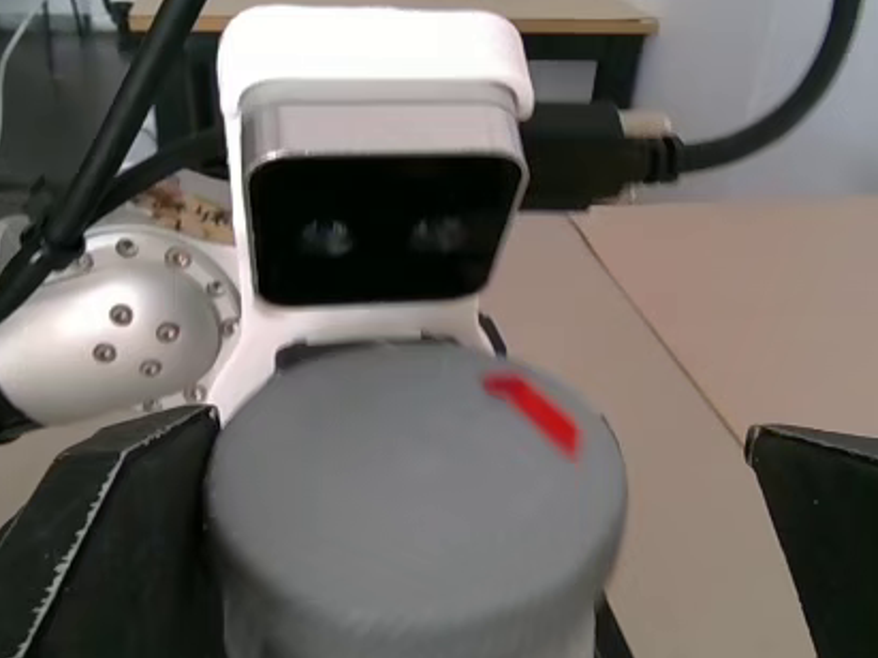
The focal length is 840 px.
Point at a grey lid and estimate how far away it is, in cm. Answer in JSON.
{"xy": [406, 515], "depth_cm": 8.3}
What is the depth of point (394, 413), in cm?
9.8
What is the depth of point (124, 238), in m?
0.213
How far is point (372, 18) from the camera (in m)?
0.122
